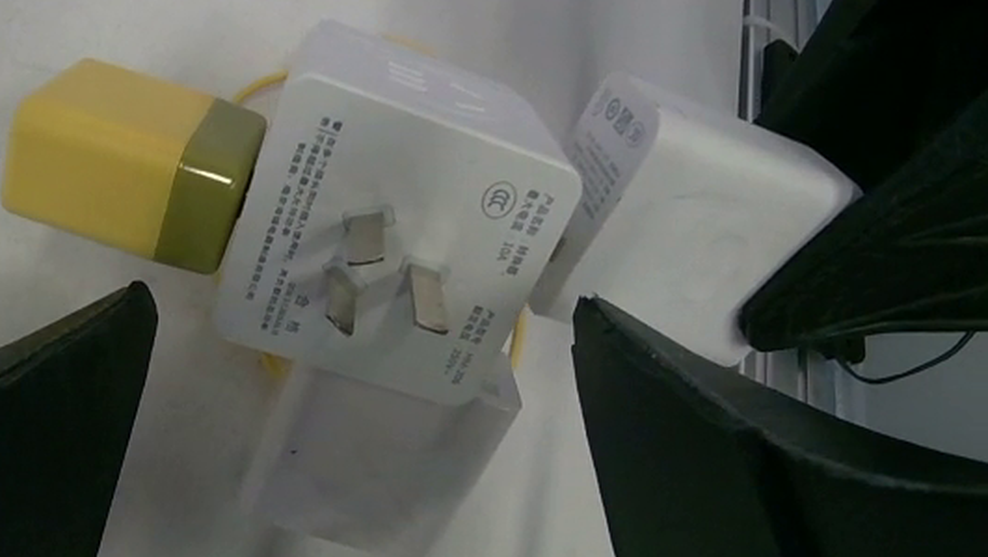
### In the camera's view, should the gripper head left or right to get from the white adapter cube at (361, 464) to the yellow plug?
Left

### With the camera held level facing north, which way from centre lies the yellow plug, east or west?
West

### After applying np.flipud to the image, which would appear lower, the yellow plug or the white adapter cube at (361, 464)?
The yellow plug

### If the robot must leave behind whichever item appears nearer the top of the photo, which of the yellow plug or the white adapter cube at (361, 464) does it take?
The white adapter cube

